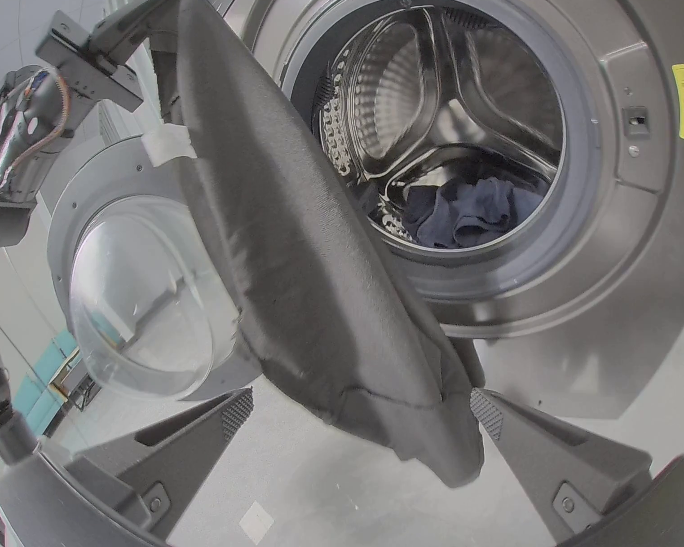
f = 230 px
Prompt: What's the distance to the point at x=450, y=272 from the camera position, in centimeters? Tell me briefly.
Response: The distance from the camera to the point at x=450, y=272 is 27.8 centimeters.

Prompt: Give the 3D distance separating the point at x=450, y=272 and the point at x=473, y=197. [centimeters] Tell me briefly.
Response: The straight-line distance between the point at x=450, y=272 and the point at x=473, y=197 is 15.6 centimeters.

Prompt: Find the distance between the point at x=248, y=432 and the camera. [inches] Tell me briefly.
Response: The estimated depth of the point at x=248, y=432 from the camera is 22.5 inches.

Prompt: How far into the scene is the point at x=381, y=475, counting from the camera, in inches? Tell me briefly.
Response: The point at x=381, y=475 sits 14.0 inches from the camera.

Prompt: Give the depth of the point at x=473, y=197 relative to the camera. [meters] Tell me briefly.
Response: The distance between the lens and the point at x=473, y=197 is 0.335 meters.

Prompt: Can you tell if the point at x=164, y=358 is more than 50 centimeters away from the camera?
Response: Nope

